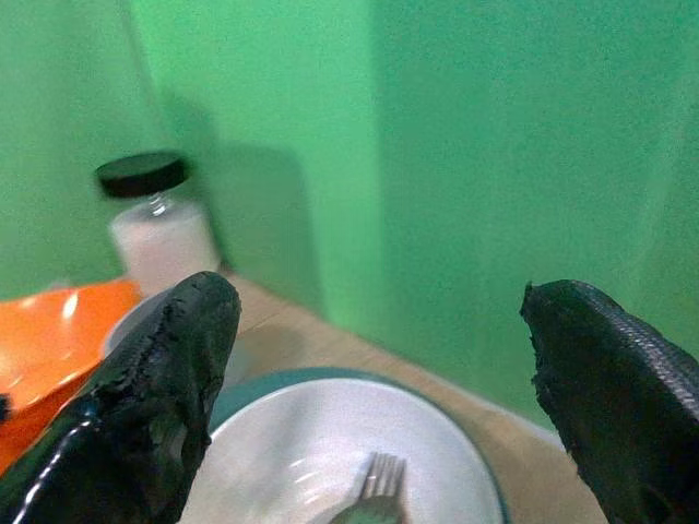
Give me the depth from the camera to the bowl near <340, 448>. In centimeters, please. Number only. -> 27.5
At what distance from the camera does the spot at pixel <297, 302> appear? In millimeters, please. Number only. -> 460
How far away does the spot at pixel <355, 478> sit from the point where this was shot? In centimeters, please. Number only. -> 26.8
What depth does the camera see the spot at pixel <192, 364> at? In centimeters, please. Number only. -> 7.5
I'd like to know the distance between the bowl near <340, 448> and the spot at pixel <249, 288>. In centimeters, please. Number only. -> 27.1
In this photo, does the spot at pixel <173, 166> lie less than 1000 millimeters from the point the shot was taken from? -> yes
